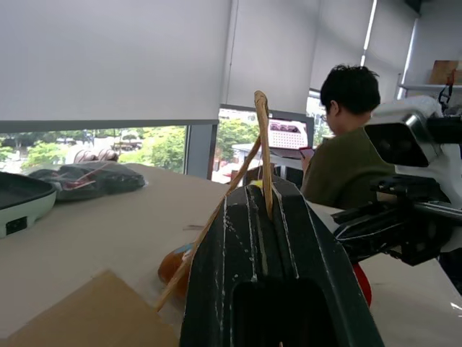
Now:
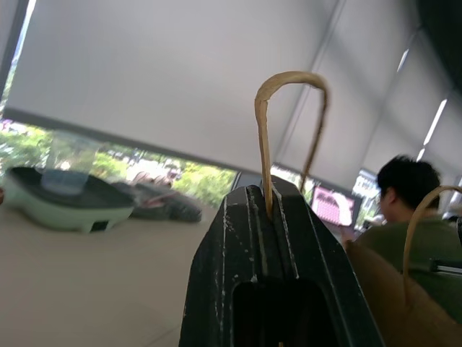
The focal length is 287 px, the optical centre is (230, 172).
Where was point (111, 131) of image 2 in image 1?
[18, 117]
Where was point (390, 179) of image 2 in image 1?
[331, 92]
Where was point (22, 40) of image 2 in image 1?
out of view
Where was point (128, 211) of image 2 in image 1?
[51, 199]
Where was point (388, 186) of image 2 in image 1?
[331, 99]
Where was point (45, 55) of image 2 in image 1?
out of view
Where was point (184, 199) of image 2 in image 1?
[122, 168]
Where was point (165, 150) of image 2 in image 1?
[93, 122]
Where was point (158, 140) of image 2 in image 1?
[80, 113]
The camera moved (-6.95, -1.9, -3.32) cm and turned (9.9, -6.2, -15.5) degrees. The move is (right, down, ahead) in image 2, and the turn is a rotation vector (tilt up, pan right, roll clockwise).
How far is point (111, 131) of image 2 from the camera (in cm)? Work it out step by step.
Match in image 1: (18, 117)
Lens distortion: small
With the camera's turn undone = (18, 117) rotated by (-9.9, 6.2, 15.5) degrees = (81, 123)
Parallax in x = 81 - 111 = -30 px
Pixels from centre = 81 - 230 = -149 px
Depth = (focal length * move right - pixels from centre * move ahead) / parallax = (287 * (-6.95) - (-149) * (-3.32)) / (-30) = (-1994.65 - 494.68) / (-30) = -2489.33 / (-30) = 83.0 cm
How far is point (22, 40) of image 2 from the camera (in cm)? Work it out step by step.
Match in image 1: out of view, so can't triangulate
Estimated depth: about 59.5 cm
